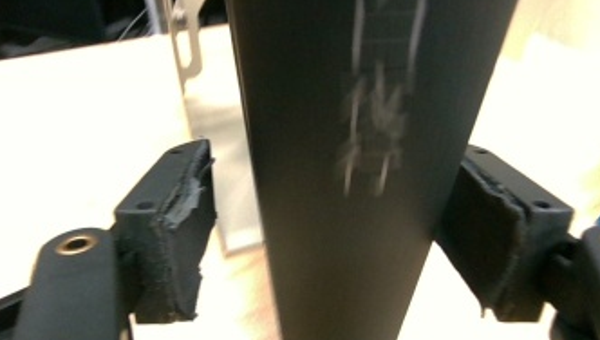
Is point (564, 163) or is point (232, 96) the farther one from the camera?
Depth comparison of point (564, 163) and point (232, 96): the farther is point (232, 96).

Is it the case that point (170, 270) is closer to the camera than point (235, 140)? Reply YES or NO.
YES

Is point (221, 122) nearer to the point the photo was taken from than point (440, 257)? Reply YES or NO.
NO

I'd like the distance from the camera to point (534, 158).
From where the picture was taken, point (534, 158) is about 23 centimetres away.

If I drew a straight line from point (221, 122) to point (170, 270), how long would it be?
Going straight from point (221, 122) to point (170, 270) covers 18 centimetres.

